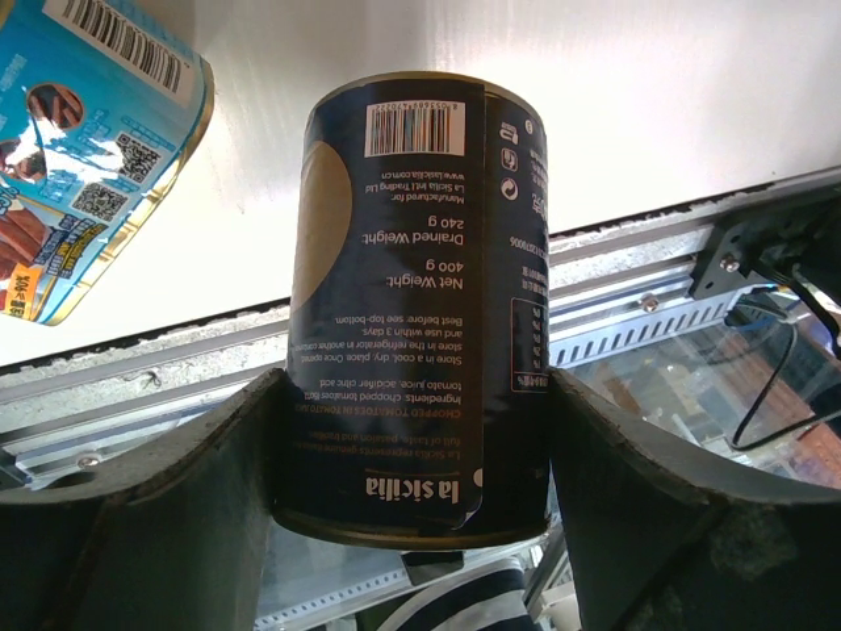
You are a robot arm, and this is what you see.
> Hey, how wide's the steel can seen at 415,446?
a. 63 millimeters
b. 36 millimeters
a
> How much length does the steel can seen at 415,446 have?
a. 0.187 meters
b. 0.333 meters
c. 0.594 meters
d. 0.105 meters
d
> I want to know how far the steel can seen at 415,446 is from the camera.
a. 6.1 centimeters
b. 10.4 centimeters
b
